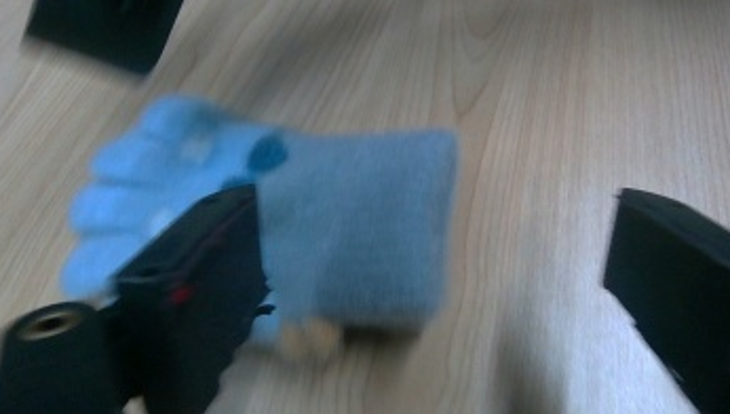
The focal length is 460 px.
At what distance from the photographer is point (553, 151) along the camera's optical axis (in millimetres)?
162

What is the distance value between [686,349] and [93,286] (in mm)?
152

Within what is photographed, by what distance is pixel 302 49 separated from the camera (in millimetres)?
212

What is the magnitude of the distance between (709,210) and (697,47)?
79mm

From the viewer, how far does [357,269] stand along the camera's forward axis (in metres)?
0.13

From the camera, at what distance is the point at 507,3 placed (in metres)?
0.21

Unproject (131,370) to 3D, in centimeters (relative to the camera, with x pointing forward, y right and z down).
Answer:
(7.0, -3.4, 2.4)

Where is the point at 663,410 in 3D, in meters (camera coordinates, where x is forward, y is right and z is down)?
(0.115, 0.078, 0.053)

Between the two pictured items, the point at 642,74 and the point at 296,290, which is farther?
the point at 642,74

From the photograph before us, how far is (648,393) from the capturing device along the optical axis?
0.12 meters

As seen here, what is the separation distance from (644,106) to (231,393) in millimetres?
174

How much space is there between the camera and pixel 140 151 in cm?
16.8

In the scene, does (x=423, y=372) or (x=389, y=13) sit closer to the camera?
(x=423, y=372)

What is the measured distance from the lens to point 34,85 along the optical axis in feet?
0.75

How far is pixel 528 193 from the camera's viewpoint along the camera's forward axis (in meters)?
0.15

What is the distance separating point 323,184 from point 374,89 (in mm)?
64

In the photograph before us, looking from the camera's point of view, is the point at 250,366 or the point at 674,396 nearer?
the point at 674,396

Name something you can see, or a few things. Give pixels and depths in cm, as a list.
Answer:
- blue glove [294,231]: 14.1 cm
